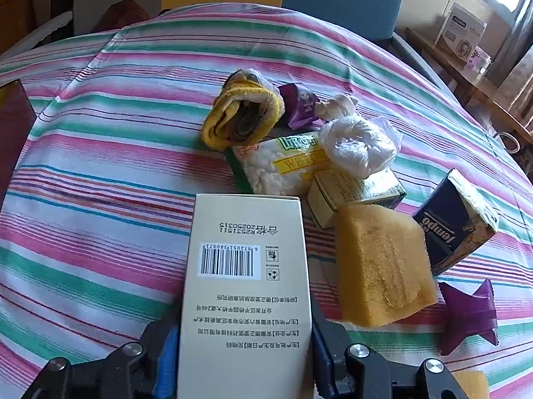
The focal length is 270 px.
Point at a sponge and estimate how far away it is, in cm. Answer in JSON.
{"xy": [382, 264], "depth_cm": 13.2}
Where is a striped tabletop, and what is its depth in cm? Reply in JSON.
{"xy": [96, 195], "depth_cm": 17.0}
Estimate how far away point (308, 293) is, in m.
0.10
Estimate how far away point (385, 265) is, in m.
0.13
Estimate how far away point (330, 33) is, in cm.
28.3
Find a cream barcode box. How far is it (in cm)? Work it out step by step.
Position in the image: (247, 303)
Opposite edges: (181, 307), (311, 310)
Size in the image = √((311 − 181)² + (310 − 307)²) = 130 px
Physical size ≈ 5.0 cm
Depth = focal length × physical size / size in the image = 270 × 5.0 / 130 = 10.4 cm
